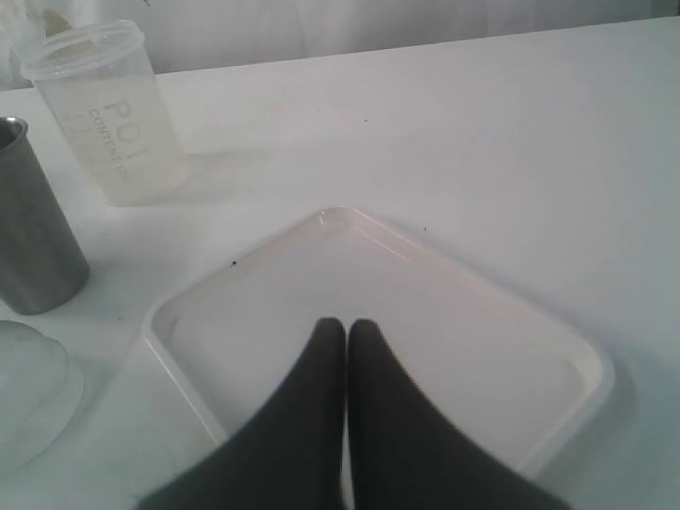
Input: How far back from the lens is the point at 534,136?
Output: 48.2 cm
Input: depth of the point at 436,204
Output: 42.2 cm
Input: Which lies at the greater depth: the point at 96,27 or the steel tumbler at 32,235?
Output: the point at 96,27
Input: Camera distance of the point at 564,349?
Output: 29.1 cm
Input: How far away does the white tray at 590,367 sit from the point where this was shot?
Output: 27.9 cm
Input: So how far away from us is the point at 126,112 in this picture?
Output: 44.6 cm
